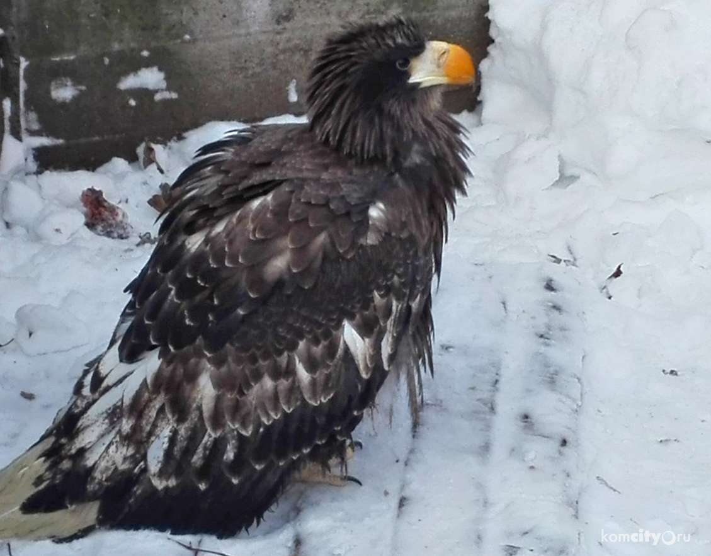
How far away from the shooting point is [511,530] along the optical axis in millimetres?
3848

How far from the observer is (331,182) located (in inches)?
151

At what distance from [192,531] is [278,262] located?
0.96m

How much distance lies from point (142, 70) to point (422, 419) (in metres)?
2.49

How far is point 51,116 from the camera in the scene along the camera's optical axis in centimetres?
578

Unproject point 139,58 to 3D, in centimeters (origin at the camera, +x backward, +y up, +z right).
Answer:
(-566, 113, -111)

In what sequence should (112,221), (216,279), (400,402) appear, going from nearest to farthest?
(216,279) → (400,402) → (112,221)

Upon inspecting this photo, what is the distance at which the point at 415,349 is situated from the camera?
411 centimetres

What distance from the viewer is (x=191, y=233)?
384cm

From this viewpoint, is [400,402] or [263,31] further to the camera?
[263,31]

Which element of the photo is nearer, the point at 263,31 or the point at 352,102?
the point at 352,102

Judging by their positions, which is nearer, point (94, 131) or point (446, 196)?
point (446, 196)

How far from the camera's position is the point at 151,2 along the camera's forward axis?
5.53 metres

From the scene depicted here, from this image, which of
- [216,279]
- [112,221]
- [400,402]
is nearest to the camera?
[216,279]

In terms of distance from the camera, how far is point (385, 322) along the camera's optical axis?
3.78m

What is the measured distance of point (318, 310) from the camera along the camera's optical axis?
3650 millimetres

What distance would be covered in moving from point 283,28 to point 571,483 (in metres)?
2.90

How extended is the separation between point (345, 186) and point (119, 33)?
2302 mm

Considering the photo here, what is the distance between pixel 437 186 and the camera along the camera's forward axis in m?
4.02

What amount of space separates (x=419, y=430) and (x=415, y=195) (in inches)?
39.1

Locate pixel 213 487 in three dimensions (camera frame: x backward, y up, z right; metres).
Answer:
(-3.69, -0.70, -0.47)

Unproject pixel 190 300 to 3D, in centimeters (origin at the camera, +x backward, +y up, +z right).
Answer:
(-367, -7, -55)

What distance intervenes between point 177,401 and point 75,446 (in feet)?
1.30
